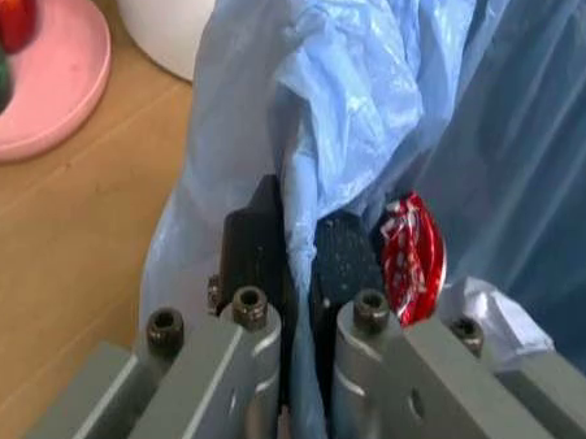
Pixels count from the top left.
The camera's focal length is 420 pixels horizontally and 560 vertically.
Going straight from the crinkly light-blue bag at pixel (385, 56) to the spot at (291, 313) covers 7 centimeters.
The estimated distance from the spot at (515, 426) to the spot at (387, 82) is 8 centimeters.
Between the spot at (383, 51) and the spot at (126, 127), the distance is 40 centimeters.
From the spot at (381, 388) to the spot at (303, 61) it is 7 centimeters.
The crinkly light-blue bag at pixel (385, 56) has a depth from the camera of 13 centimeters.
Of the spot at (515, 426) and the spot at (291, 313), the one in front from the camera's view is the spot at (515, 426).
Seen from the camera, the spot at (381, 388) lies at a depth of 9 centimeters.
Between the spot at (383, 51) and the spot at (126, 127), the one more in the foreground is the spot at (383, 51).
